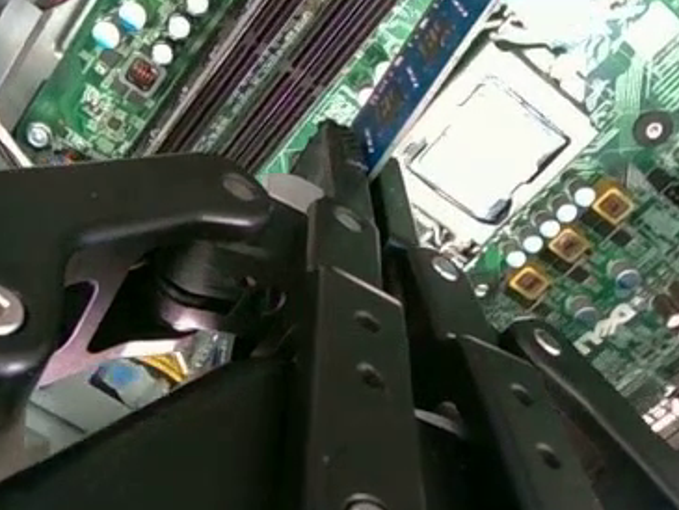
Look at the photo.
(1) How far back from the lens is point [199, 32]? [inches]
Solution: Around 8.1 inches.
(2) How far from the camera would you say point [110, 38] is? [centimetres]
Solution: Around 20.2 centimetres.
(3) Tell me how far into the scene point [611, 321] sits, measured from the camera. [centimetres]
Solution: Around 26.8 centimetres.
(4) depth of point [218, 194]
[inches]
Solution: Around 4.4 inches.
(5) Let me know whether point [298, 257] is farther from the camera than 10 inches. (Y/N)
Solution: N.
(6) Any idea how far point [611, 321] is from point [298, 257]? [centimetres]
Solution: Around 18.6 centimetres.
